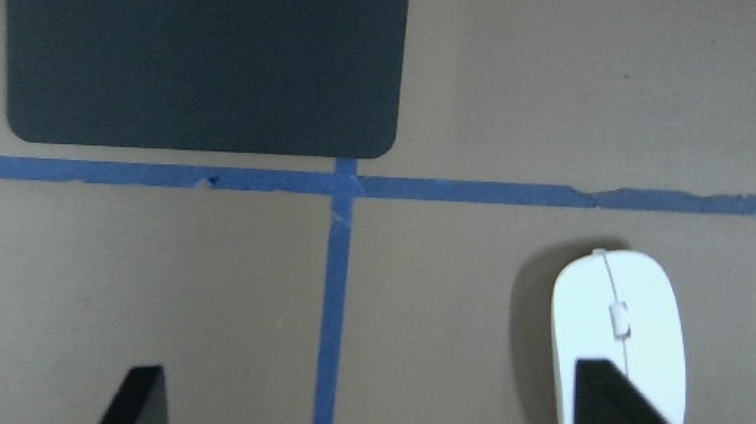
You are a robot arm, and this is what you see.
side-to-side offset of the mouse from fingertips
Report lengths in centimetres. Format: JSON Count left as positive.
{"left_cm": -12}
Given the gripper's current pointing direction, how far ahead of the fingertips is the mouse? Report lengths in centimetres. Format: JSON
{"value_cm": 12}
